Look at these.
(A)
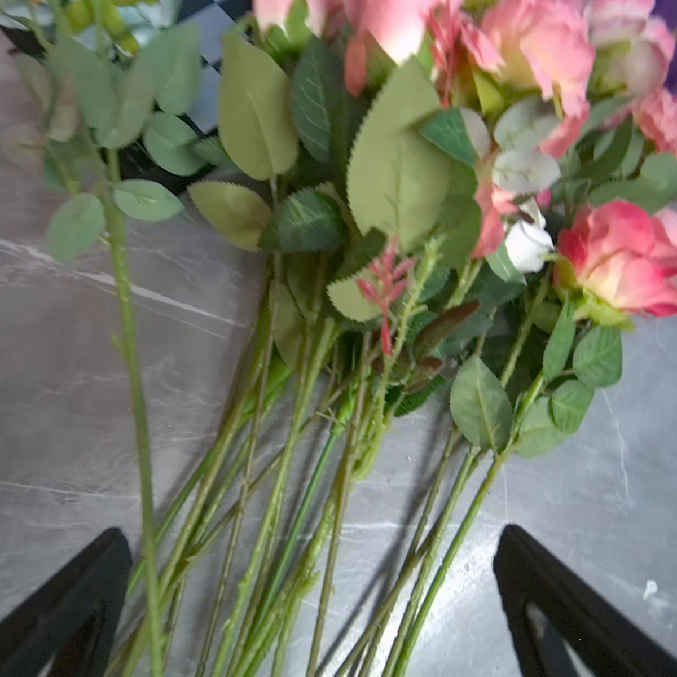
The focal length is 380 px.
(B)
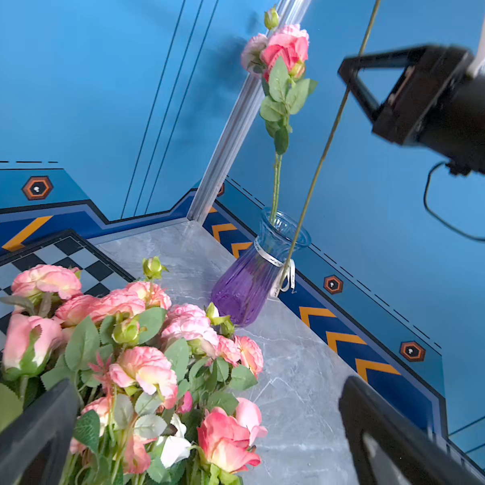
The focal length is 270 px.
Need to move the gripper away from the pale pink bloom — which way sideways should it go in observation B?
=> right
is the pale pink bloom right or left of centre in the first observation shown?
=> right
